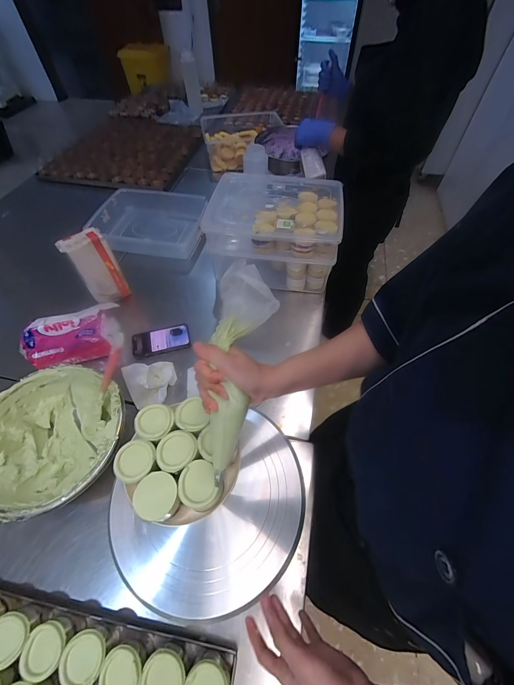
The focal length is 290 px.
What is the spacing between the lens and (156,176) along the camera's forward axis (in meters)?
1.200

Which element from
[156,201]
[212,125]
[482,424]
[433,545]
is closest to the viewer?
[482,424]

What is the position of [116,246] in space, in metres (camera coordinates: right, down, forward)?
(-0.450, -0.306, 0.916)

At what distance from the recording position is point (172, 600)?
37.4cm

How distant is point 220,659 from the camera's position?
423mm

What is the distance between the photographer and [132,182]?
1176 millimetres

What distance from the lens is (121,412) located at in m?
0.550

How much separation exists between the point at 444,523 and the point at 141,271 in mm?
869

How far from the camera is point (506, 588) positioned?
16.2 centimetres

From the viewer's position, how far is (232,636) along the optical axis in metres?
0.455

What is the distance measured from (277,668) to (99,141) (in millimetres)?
1819

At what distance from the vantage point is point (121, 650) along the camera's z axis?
0.398 metres

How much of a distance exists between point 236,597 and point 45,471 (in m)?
0.428

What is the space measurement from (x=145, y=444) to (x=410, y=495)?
34.3 centimetres

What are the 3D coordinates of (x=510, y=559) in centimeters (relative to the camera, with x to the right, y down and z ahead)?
(14.2, 12.2, 16.0)

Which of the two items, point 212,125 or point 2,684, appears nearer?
point 2,684

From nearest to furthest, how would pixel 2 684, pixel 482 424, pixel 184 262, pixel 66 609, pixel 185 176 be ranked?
1. pixel 482 424
2. pixel 2 684
3. pixel 66 609
4. pixel 184 262
5. pixel 185 176

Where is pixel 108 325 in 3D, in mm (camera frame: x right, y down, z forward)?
(-371, -43, 714)

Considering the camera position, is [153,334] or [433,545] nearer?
[433,545]

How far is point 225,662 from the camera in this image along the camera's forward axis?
0.423 metres

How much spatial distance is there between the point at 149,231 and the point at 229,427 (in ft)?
3.021

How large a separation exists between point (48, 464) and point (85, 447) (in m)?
0.066

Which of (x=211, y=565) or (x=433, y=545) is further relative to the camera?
(x=211, y=565)
